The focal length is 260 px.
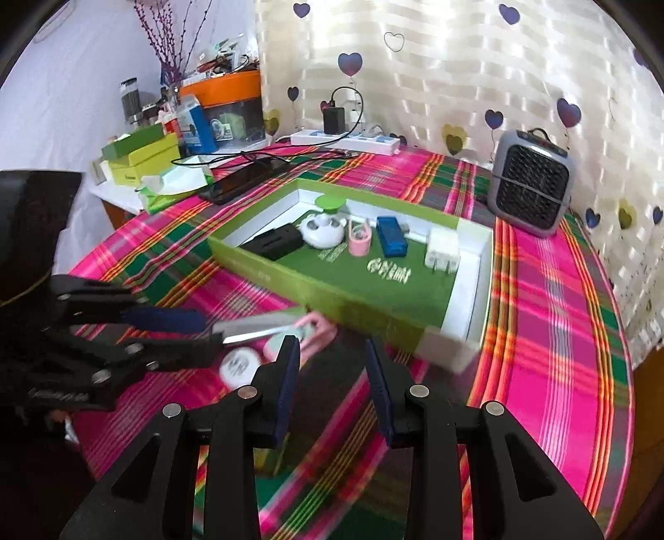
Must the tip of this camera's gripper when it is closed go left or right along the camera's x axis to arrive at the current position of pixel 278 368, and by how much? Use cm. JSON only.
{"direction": "left", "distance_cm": 2.1}

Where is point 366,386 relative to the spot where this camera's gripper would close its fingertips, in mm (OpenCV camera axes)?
(22, 33, 24)

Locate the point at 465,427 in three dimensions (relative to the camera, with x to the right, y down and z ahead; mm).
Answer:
(43, 47, 62)

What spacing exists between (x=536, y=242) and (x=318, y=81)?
61.2 centimetres

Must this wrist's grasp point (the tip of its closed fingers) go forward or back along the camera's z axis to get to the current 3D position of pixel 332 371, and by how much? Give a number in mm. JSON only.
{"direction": "forward", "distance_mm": 33}

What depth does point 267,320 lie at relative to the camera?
0.183 m

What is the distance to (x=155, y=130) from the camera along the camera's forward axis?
44.1 centimetres

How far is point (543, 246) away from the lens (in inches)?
10.09

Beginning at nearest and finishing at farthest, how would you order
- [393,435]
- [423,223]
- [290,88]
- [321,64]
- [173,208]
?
1. [393,435]
2. [423,223]
3. [173,208]
4. [321,64]
5. [290,88]

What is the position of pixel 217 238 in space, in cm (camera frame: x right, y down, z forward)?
(-10.9, -3.9, 22.8)

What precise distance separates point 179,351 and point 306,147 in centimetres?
54.2

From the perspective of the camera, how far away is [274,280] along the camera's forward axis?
0.644 ft

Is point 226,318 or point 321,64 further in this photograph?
point 321,64

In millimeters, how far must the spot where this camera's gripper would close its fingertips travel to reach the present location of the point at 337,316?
55

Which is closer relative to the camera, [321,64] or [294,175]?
[294,175]

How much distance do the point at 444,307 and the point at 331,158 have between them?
0.379m

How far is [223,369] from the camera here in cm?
14.4

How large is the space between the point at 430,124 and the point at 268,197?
441 millimetres

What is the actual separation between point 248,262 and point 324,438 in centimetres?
14.4

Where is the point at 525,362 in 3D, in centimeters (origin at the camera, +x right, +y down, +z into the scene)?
(15.3, 6.6, 14.9)

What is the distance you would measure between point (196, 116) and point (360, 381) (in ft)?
2.278

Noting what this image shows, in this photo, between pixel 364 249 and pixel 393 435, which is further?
pixel 364 249

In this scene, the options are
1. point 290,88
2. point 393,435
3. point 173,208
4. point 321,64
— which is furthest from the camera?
point 290,88

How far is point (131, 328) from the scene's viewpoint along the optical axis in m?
0.184

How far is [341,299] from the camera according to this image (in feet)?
0.546

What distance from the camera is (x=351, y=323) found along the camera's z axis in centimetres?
17.9

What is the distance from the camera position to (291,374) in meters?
0.096
